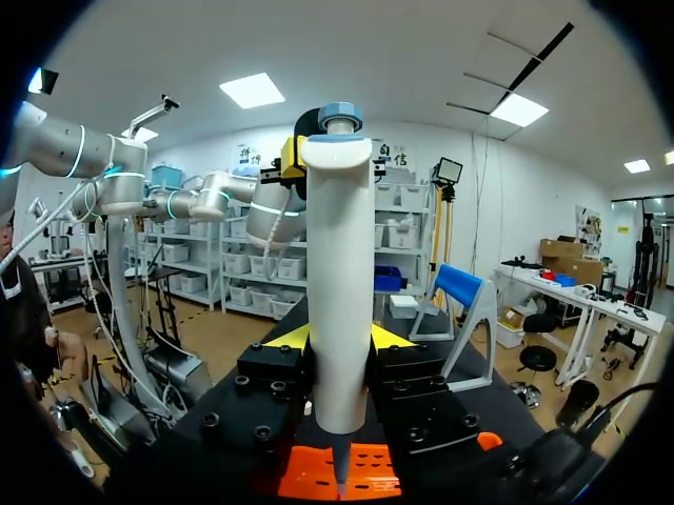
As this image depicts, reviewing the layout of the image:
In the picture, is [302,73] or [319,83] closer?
[302,73]

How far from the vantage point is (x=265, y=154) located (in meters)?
2.83

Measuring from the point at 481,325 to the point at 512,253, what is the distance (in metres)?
1.13

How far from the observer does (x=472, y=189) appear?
2.53 metres

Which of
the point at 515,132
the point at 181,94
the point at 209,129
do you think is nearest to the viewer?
the point at 181,94

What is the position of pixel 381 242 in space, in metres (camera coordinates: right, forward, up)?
(0.411, 2.257, 0.037)

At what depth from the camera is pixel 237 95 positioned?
1.89 m

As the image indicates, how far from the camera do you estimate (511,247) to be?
2.49m

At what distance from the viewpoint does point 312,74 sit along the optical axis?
67.05 inches

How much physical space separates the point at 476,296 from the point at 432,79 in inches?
86.06

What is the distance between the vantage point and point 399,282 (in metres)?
2.13

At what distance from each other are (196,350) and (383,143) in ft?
10.33

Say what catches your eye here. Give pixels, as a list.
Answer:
- white pipette (339, 285)

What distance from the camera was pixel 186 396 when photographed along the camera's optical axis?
779 millimetres

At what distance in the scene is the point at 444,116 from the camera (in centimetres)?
224.7

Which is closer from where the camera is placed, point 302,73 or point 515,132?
point 302,73

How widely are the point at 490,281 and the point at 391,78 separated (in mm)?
2194

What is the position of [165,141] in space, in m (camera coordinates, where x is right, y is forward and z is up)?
(-3.243, 2.787, 1.932)
